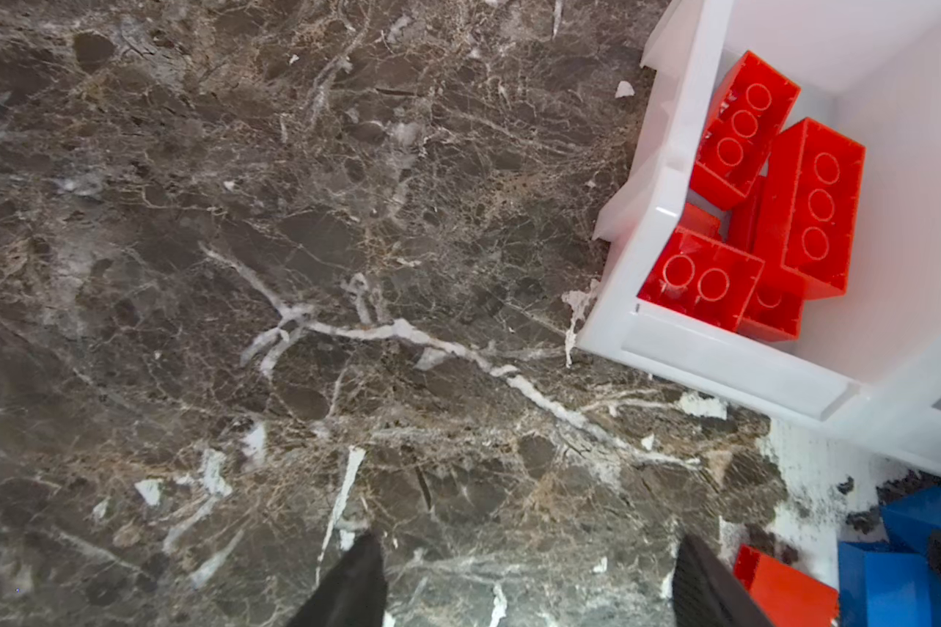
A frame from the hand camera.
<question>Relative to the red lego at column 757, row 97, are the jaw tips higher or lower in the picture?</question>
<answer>Lower.</answer>
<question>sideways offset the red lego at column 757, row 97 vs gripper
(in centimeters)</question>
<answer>Right by 11.3 centimeters.</answer>
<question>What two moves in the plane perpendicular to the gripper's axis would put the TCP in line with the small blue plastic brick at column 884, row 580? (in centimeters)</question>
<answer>Right by 15.6 centimeters, down by 11.6 centimeters.</answer>
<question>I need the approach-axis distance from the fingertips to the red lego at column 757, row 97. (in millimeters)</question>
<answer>Roughly 184 millimeters.</answer>
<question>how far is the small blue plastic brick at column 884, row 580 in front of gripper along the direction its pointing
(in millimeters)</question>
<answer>Roughly 73 millimeters.</answer>
